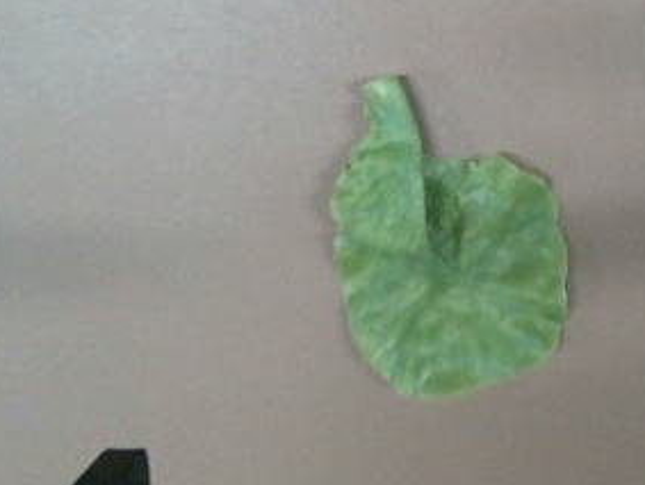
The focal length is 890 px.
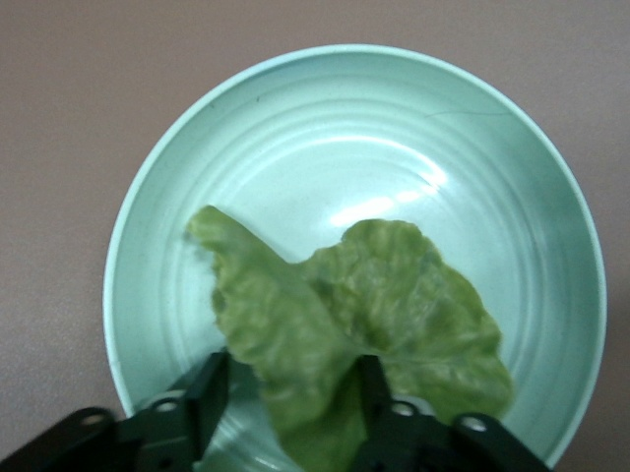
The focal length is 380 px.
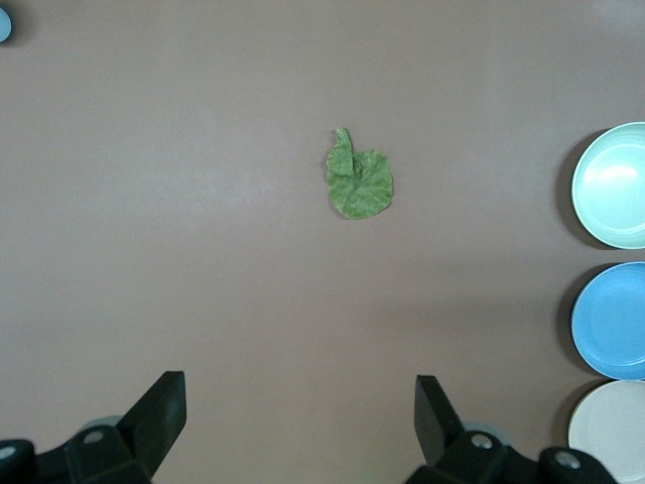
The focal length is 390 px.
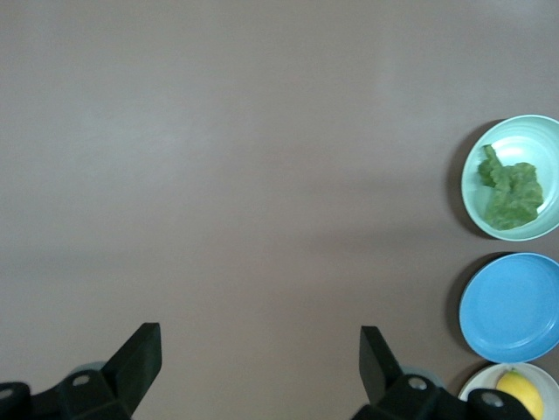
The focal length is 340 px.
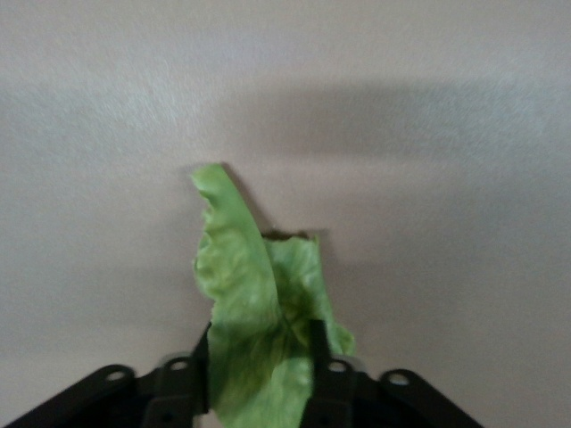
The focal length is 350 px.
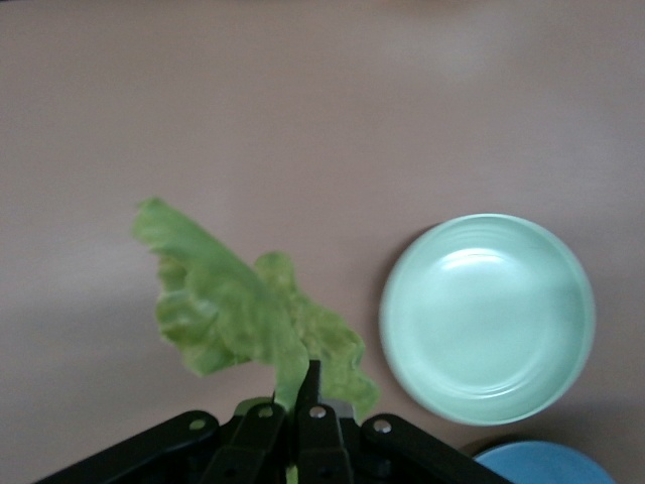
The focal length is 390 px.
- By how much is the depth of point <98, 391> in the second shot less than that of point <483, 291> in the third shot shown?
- 50.0 centimetres
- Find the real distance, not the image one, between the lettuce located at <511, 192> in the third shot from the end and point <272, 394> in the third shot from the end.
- Roughly 52.9 centimetres
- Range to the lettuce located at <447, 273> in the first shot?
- Roughly 40.0 centimetres
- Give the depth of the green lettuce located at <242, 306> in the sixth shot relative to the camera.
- Roughly 14.1 centimetres
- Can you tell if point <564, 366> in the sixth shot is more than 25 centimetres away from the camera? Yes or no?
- Yes
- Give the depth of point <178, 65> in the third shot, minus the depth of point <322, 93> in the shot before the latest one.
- 47.4 centimetres
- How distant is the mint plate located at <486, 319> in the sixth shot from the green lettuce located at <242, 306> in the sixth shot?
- Roughly 29.6 centimetres
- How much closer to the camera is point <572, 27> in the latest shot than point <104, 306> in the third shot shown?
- 27.7 centimetres
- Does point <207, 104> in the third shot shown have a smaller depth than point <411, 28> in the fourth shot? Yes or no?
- No
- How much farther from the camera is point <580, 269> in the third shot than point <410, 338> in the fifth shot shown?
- 44.8 centimetres
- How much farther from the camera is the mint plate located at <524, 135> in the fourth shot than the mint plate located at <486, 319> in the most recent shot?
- 16.6 centimetres
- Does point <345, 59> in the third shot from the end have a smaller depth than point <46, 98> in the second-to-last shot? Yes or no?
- No
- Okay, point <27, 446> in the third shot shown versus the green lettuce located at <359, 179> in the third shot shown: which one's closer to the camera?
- Point <27, 446> in the third shot shown
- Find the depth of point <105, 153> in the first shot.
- Roughly 41.2 centimetres
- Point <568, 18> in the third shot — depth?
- Roughly 61.6 centimetres
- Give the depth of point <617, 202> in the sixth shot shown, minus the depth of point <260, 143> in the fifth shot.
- 22.2 centimetres
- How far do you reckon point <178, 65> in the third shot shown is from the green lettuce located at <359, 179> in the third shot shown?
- Roughly 35.1 centimetres
